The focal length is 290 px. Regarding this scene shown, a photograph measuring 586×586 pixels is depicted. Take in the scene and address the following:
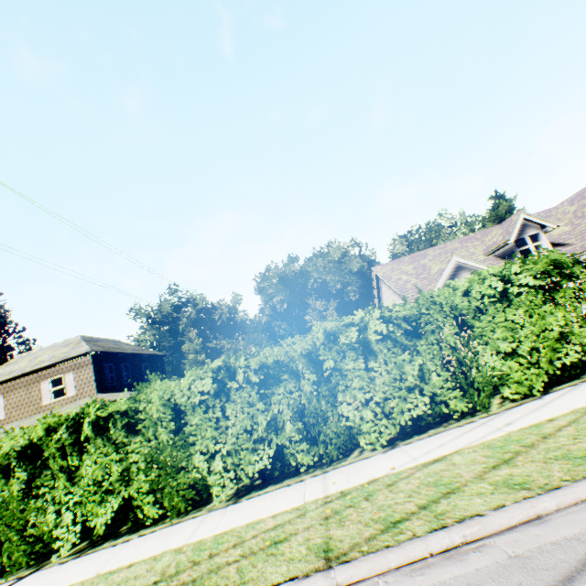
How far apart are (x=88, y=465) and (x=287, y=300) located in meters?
46.4

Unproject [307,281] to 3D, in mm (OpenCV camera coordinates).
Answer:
(2912, -2349, 60125)

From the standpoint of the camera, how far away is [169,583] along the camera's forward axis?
4.27 metres

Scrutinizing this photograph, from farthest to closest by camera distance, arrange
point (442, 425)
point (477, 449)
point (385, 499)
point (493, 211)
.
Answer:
point (493, 211)
point (442, 425)
point (477, 449)
point (385, 499)

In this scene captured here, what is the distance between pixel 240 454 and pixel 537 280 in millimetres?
8493

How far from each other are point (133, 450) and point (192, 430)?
1618 mm

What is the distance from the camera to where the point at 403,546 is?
345 centimetres

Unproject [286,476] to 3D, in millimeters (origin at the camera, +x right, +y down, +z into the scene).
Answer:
(-172, 4599, 7340)

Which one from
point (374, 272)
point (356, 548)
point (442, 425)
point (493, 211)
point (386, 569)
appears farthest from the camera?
point (493, 211)

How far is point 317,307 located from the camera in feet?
103

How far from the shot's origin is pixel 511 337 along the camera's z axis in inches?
289

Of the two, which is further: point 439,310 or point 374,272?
point 374,272

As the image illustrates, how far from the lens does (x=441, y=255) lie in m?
21.8

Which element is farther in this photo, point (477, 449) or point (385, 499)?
point (477, 449)

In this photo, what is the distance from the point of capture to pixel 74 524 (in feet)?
22.8

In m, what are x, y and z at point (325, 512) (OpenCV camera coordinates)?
(0.53, 3.58, 4.79)

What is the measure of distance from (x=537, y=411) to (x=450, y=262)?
12969 mm

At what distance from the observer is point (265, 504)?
19.2ft

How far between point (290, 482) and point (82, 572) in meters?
4.22

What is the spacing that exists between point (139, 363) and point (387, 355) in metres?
24.9

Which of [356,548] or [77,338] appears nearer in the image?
[356,548]

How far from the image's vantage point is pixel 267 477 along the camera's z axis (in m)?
7.73

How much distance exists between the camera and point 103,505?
6656 millimetres
